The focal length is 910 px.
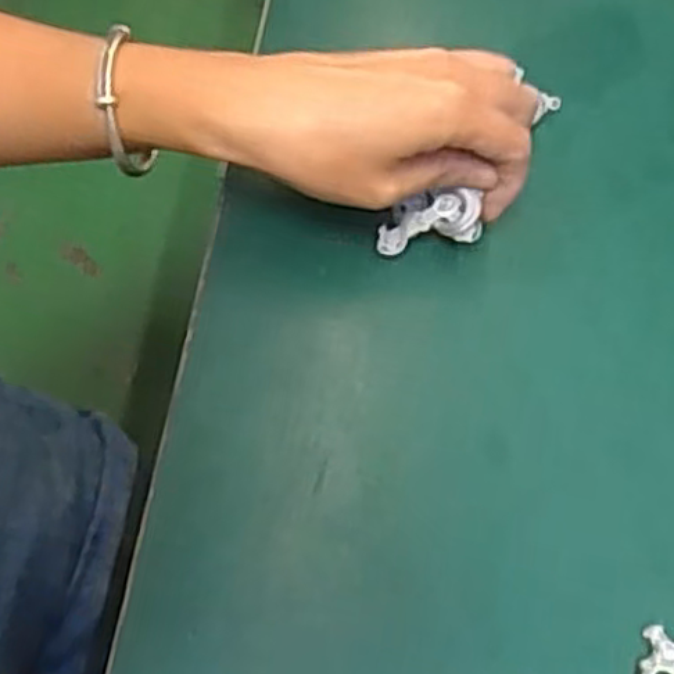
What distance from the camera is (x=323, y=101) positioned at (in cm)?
33.8

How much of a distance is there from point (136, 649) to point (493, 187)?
0.750 ft

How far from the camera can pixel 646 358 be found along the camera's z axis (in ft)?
1.325

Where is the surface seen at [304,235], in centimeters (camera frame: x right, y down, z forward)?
(-1.5, -4.5, 40.6)

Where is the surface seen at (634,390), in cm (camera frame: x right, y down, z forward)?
(11.8, 2.1, 39.9)

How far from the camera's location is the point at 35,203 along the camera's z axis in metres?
1.145

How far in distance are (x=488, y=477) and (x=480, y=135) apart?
13.4 cm

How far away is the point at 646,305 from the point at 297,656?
0.682ft

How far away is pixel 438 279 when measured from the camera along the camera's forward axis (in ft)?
1.345

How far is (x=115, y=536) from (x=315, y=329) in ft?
0.537

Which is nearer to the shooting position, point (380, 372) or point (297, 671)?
point (297, 671)

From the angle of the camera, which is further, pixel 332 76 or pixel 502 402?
pixel 502 402

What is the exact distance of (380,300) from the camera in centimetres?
40.2

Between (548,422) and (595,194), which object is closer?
(548,422)

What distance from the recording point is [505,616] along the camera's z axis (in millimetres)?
359

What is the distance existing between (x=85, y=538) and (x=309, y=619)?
0.523 feet

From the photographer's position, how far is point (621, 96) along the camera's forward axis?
454 millimetres

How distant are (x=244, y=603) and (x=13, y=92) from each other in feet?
0.742

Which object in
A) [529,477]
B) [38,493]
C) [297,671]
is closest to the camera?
[297,671]

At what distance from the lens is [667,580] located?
0.372 meters

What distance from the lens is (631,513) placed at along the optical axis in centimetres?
38.1

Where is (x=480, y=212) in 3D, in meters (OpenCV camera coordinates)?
(0.058, -0.052, 0.392)

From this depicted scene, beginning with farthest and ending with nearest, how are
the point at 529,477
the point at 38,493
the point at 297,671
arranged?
the point at 38,493, the point at 529,477, the point at 297,671
